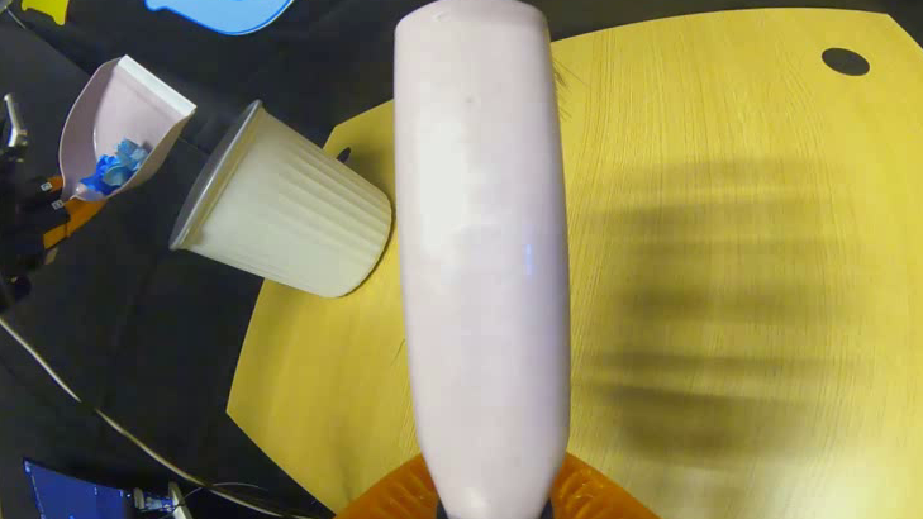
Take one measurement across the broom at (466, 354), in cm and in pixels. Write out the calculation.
Physical span ≈ 4.0 cm
Opposite edges: (408, 357), (569, 349)
Apparent span = √((569 − 408)² + (357 − 349)²) = 161 px
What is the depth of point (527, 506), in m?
0.09
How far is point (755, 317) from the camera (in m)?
0.24
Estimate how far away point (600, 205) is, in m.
0.35
